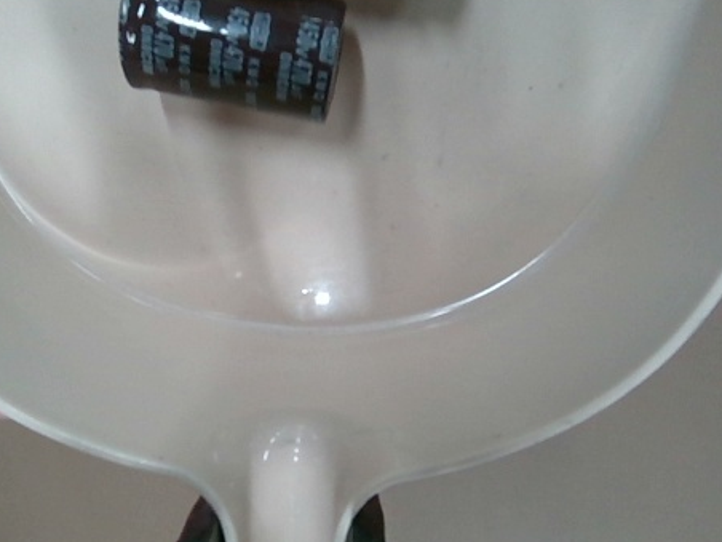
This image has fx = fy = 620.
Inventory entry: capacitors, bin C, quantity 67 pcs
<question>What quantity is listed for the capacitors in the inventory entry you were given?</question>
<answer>The entry lists 67 pcs.</answer>
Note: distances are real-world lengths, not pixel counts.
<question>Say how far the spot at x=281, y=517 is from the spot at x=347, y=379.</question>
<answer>52 mm.</answer>
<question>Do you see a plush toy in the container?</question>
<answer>No, there isn't one.</answer>
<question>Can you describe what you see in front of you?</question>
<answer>I'm looking down into a pale, glossy, rounded container with a spout-like or handle-like channel at the bottom of the view. A dark cylinder with light printed lettering lies on its side inside it, near the top left. The surface outside the container is a plain greyish-beige.</answer>
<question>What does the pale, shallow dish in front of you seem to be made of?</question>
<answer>It seems to be made of smooth, glossy plastic.</answer>
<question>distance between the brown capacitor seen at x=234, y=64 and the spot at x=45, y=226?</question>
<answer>73 mm.</answer>
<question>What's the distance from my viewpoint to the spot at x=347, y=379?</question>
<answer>174 mm.</answer>
